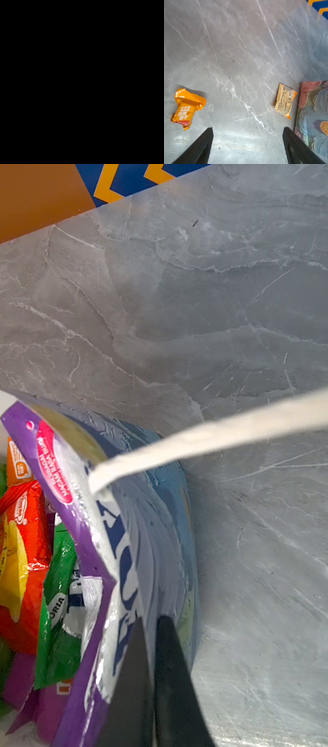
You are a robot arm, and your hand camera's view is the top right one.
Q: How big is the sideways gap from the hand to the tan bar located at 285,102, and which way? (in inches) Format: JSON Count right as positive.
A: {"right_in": 5.1}
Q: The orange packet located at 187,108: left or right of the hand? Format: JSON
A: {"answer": "left"}
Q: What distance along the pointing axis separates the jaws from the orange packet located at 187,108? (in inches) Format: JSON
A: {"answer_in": 3.9}
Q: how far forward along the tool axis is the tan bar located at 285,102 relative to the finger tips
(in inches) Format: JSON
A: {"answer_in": 7.3}
